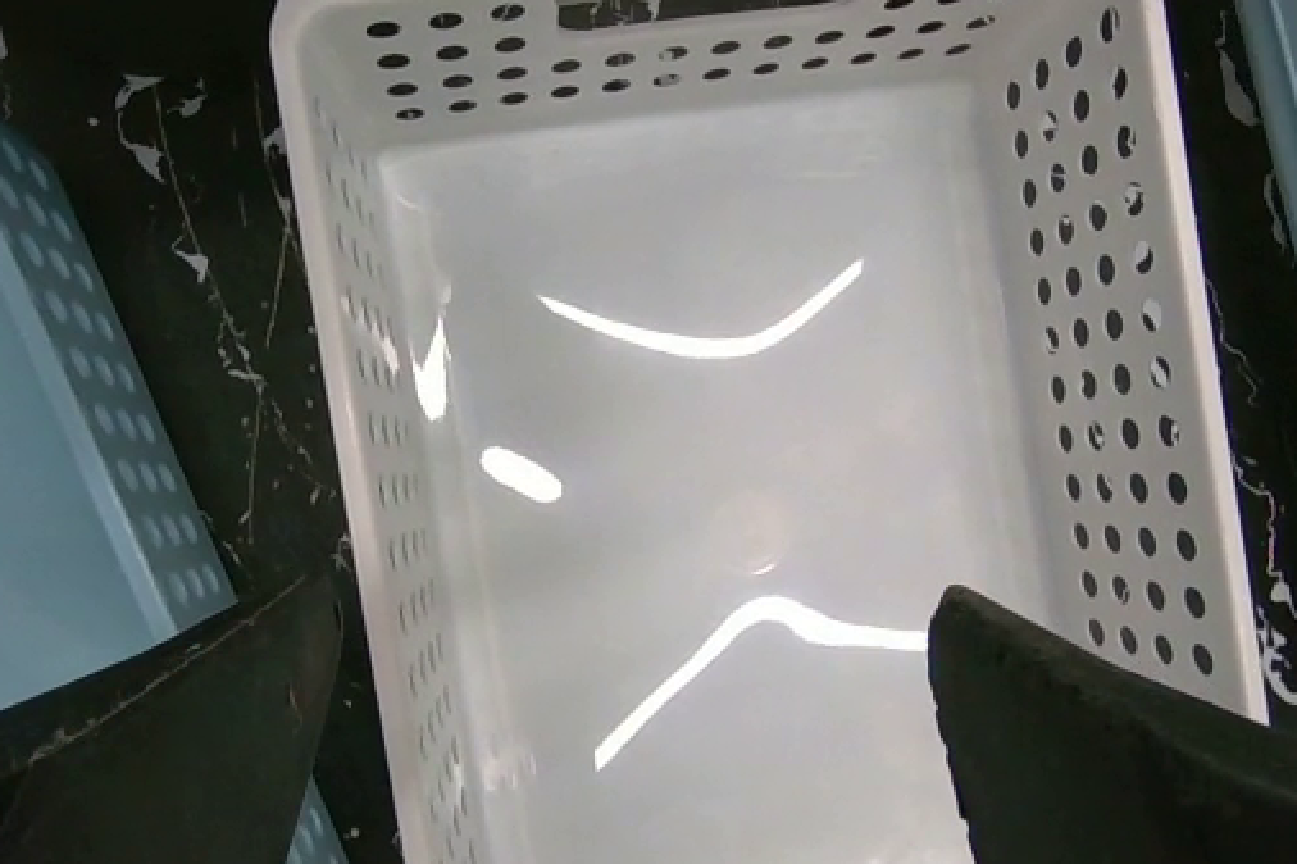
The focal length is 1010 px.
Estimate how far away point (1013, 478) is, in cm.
32.1
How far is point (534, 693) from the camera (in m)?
0.305
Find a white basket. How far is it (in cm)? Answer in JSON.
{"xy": [724, 360], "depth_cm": 31.1}
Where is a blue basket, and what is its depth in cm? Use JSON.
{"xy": [24, 534], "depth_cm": 28.8}
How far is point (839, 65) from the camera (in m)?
0.295
